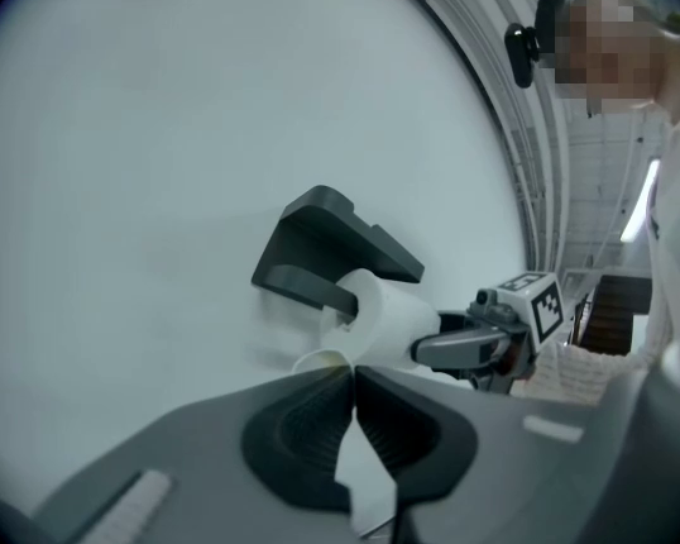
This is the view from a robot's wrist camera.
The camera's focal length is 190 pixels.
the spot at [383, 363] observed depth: 6.7 inches.
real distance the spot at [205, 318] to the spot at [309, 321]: 4.8 inches.
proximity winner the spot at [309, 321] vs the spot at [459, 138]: The spot at [309, 321].
